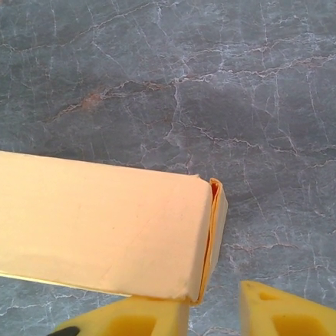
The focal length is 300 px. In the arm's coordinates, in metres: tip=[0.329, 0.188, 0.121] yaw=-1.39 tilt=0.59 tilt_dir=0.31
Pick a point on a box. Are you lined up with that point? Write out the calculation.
Box: pixel (81, 222)
Where the gripper would land: (227, 256)
Offset right in the picture ≈ -0.040 m
Offset up in the picture ≈ 0.022 m
Picture right, in the arm's axes = (cos(yaw), sin(yaw)) = (cos(-1.39), sin(-1.39)) = (0.180, -0.984)
Picture up, in the arm's axes = (-sin(yaw), cos(yaw)) = (0.984, 0.180)
Move = offset right * picture right + offset up * picture up = -0.040 * (0.180, -0.984) + 0.022 * (0.984, 0.180) = (0.014, 0.043) m
New position = tip + move = (0.329, 0.188) + (0.014, 0.043) = (0.343, 0.231) m
Length of the move = sqrt(0.014^2 + 0.043^2) = 0.045 m
Lined up (within 0.02 m)? 0.045 >= 0.02, so no
